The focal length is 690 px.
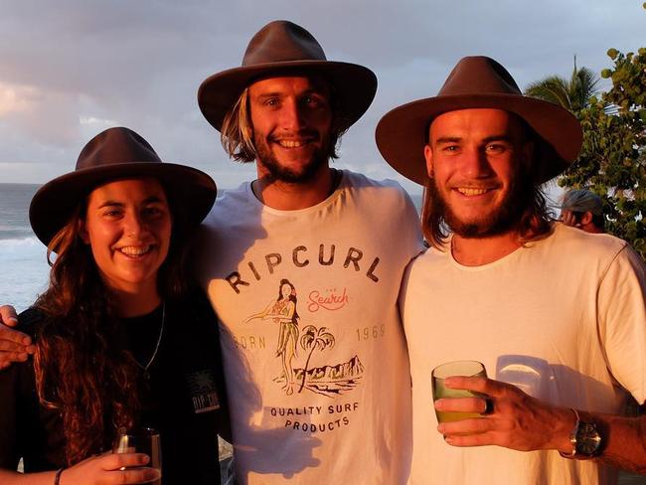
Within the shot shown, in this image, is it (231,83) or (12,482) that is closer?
(12,482)

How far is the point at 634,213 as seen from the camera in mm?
12344

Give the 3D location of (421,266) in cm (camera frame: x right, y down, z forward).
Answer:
(48, 12, 334)

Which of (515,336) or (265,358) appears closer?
(515,336)

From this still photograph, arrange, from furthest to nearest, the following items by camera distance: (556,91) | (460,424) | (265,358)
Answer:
(556,91), (265,358), (460,424)

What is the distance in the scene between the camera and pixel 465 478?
2811 millimetres

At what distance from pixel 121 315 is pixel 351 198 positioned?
4.43 ft

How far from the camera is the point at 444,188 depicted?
10.1ft

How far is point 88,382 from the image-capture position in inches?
112

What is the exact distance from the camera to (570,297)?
273 cm

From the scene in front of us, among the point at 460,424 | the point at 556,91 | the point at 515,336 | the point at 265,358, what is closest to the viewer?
the point at 460,424

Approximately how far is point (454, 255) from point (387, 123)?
78 cm

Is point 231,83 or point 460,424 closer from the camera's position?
point 460,424

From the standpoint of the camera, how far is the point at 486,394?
235 cm

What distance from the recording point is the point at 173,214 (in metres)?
3.53

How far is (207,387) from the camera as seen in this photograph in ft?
10.6

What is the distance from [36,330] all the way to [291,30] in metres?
2.10

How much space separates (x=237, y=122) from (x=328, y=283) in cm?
126

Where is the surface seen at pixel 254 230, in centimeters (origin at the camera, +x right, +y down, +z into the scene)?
(-36, -7, 364)

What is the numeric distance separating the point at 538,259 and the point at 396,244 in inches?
36.8

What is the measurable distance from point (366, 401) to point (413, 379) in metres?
0.35

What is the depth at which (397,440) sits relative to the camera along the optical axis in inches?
138

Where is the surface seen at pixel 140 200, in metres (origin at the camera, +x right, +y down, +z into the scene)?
(-0.83, -0.19, 3.13)
